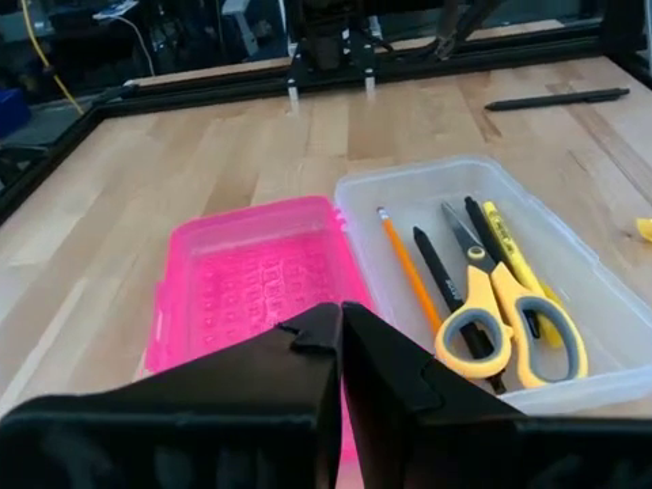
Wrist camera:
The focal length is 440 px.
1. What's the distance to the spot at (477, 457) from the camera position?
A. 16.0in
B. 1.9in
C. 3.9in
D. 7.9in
B
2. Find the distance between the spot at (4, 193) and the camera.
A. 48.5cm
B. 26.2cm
A
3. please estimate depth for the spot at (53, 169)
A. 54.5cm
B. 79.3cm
A
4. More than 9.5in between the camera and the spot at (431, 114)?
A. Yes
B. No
A
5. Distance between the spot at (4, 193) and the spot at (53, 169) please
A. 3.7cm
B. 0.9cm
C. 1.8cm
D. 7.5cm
D
